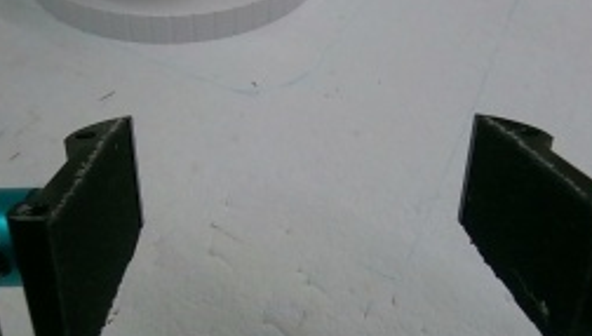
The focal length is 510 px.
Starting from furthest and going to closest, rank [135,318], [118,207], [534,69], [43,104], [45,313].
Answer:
[534,69]
[43,104]
[135,318]
[118,207]
[45,313]

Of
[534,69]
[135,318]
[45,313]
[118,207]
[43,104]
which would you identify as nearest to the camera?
[45,313]

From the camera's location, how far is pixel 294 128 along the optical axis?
21.1cm

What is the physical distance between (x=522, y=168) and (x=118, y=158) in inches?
2.94

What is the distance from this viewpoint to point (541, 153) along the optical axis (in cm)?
9.3

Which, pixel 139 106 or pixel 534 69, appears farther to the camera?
pixel 534 69

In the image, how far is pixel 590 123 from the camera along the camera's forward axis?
22.8 centimetres

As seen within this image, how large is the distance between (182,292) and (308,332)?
4.1cm

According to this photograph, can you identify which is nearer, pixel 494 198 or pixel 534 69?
pixel 494 198

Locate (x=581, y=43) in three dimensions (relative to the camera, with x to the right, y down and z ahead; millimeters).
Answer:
(143, -62, 267)

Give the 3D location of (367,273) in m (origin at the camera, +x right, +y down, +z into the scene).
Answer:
(0.023, 0.035, 0.170)

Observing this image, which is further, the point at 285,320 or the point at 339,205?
the point at 339,205

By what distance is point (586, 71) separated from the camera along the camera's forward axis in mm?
252

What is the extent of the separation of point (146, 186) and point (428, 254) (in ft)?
0.337

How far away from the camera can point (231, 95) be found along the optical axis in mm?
221

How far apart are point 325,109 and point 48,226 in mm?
162

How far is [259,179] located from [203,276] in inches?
1.75

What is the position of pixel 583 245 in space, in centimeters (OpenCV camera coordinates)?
(4.3, 1.2, 8.0)

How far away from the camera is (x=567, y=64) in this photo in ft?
0.834

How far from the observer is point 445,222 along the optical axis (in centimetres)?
18.7

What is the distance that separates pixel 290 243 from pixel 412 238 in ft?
0.140

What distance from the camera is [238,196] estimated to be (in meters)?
0.186

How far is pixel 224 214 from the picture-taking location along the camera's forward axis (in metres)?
0.180
